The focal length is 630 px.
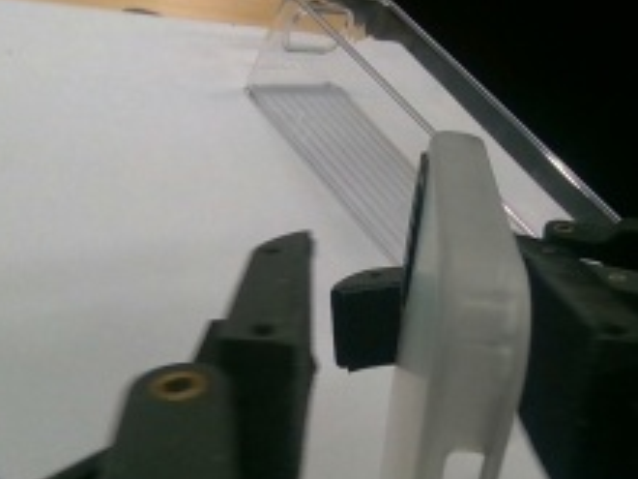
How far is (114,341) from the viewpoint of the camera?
23.7 centimetres

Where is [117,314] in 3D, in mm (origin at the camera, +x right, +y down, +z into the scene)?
(-78, 30, 246)

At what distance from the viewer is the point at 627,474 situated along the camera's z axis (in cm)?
8.1

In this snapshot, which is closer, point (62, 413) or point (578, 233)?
point (578, 233)

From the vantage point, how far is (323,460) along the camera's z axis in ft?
0.783

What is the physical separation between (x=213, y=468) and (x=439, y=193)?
0.063 metres

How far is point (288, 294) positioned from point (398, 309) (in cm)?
4.8

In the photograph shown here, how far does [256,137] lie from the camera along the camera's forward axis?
0.376 metres

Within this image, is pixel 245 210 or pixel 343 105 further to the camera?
pixel 343 105

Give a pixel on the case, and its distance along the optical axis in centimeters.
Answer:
(462, 309), 7.9 centimeters

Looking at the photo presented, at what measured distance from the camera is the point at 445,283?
0.269 feet

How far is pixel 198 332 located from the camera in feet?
0.843

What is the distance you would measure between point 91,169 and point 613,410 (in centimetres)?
26.6

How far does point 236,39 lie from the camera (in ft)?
1.489

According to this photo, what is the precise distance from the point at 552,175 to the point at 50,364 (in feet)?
0.966

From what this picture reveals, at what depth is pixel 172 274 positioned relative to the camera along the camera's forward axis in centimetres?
27.3

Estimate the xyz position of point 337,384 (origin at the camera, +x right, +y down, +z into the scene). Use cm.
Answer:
(0.8, 6.3, 26.9)

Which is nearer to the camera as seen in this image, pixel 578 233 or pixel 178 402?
pixel 178 402
